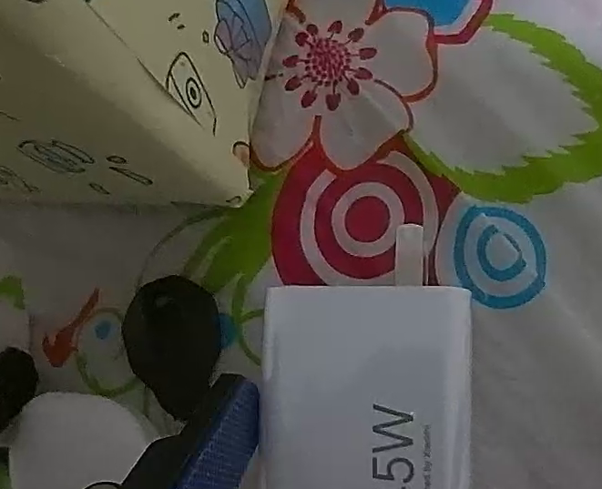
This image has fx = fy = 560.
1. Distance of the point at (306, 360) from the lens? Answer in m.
approx. 0.119 meters
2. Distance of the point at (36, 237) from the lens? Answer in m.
approx. 0.187 meters
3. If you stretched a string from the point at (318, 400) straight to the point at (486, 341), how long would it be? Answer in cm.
approx. 4.6 centimeters
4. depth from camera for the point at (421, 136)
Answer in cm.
approx. 15.3 centimeters
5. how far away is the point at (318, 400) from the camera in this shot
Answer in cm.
approx. 11.6 centimeters
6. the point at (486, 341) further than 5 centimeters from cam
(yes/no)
yes
